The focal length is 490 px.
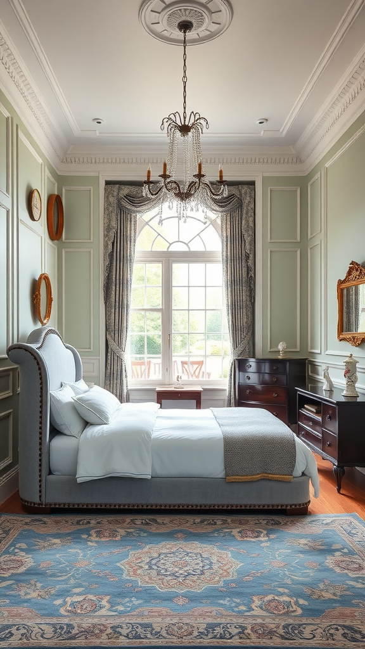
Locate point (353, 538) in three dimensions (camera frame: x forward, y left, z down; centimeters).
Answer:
(301, -104, 130)

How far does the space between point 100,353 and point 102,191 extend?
1989mm

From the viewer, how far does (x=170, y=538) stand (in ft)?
9.80

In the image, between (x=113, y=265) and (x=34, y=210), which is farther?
(x=113, y=265)

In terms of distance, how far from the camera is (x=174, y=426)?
3.71 meters

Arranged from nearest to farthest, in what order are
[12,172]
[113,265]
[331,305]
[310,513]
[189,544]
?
[189,544] < [310,513] < [12,172] < [331,305] < [113,265]

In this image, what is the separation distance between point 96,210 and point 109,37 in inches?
98.1

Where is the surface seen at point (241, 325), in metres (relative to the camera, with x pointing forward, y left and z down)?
(6.12, -0.73, 0.01)

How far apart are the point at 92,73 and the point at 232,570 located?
4.01 metres

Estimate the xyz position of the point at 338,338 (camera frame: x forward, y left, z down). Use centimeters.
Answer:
(482, -152, 13)

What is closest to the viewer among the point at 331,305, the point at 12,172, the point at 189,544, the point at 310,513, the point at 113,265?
the point at 189,544

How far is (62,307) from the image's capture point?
600 cm

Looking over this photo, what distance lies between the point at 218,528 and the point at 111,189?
4297mm

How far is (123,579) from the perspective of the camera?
248 centimetres

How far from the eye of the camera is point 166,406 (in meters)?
6.39

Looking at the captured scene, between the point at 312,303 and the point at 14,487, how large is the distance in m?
3.76

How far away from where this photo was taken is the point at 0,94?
387cm

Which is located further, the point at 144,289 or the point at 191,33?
the point at 144,289

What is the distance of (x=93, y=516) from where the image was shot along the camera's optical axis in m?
3.36

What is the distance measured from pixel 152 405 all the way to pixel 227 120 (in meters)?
3.13

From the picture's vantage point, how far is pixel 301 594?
2.34 metres

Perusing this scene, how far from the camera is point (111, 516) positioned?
336 centimetres

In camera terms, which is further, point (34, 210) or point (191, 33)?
point (34, 210)
